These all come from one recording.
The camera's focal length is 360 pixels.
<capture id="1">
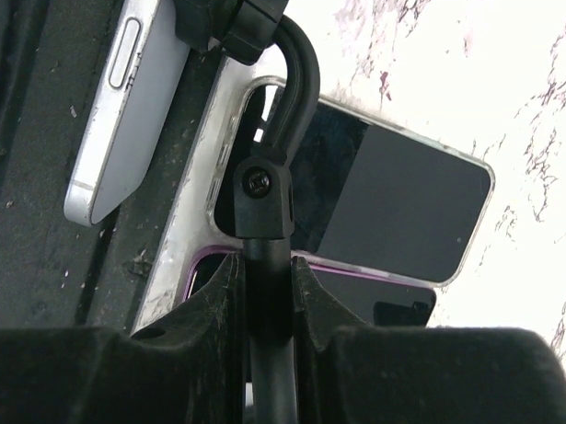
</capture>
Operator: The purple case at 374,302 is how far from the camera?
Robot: 20.0 centimetres.
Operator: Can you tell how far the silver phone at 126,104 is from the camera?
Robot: 9.8 centimetres.
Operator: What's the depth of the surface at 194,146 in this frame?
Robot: 15.8 centimetres.
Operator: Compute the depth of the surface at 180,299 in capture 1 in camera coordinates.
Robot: 17.0 centimetres.
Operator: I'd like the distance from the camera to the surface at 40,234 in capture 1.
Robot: 14.8 centimetres.
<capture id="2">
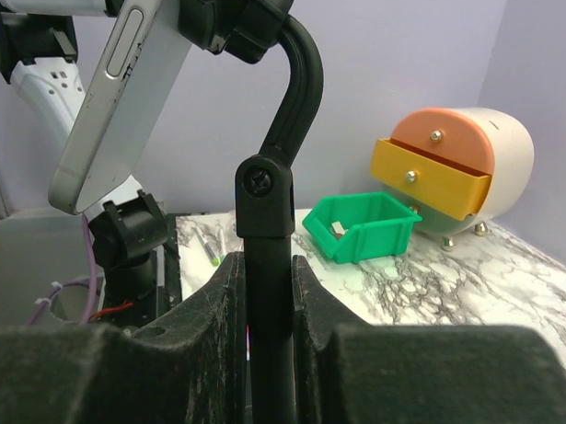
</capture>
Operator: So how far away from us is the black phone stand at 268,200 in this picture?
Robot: 11.9 centimetres.
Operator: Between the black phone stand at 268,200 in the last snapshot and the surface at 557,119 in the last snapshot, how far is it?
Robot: 81.0 centimetres.
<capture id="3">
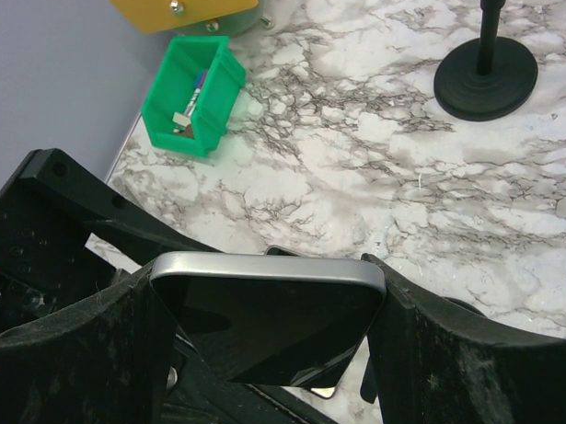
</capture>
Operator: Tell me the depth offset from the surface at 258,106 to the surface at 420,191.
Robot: -14.4 centimetres.
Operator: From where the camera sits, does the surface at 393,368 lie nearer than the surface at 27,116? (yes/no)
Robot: Yes.
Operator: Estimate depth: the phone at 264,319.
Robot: 11.8 centimetres.
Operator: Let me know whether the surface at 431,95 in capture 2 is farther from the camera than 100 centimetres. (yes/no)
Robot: No.
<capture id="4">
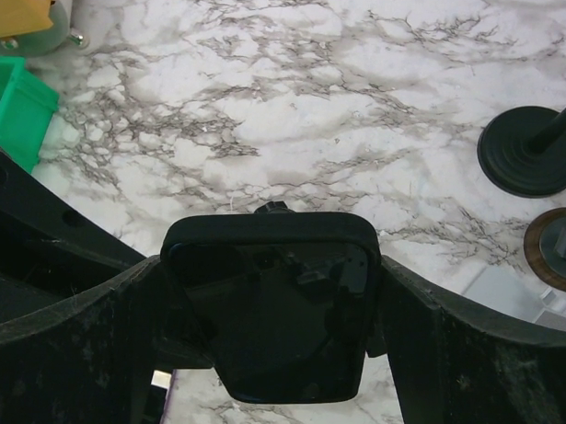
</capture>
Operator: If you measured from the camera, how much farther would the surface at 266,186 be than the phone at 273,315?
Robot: 33.0 centimetres.
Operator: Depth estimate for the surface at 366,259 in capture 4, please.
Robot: 11.7 centimetres.
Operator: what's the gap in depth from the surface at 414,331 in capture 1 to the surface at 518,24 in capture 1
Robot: 16.1 centimetres.
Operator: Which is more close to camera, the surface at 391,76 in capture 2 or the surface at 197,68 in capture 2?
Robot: The surface at 197,68 in capture 2.
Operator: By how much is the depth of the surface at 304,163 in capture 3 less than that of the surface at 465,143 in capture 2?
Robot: 9.9 centimetres.
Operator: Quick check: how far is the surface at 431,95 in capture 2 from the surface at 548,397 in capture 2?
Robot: 90.8 centimetres.
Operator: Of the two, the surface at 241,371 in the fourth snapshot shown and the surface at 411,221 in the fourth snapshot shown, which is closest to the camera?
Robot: The surface at 241,371 in the fourth snapshot shown.
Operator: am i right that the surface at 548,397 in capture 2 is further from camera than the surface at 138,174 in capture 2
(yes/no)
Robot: No.
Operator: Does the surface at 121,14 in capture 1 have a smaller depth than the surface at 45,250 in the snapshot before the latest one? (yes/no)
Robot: Yes.
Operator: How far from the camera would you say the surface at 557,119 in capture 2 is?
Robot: 69.6 centimetres.
